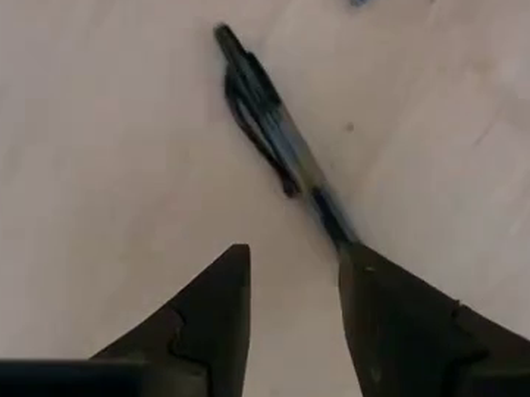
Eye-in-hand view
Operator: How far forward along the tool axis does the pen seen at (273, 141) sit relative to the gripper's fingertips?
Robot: About 43 mm, forward only.
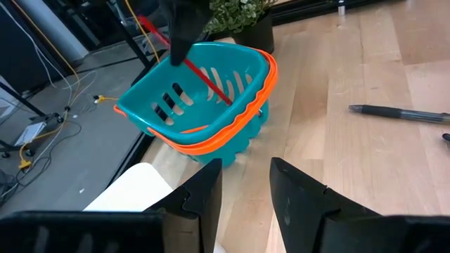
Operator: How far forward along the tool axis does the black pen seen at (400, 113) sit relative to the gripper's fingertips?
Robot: About 150 mm, forward only.
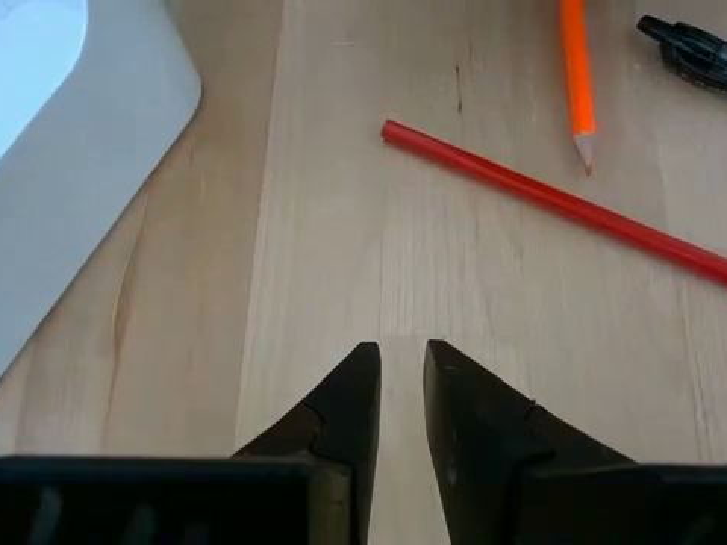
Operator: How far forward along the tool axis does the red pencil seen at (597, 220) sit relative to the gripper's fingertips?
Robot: About 61 mm, forward only.
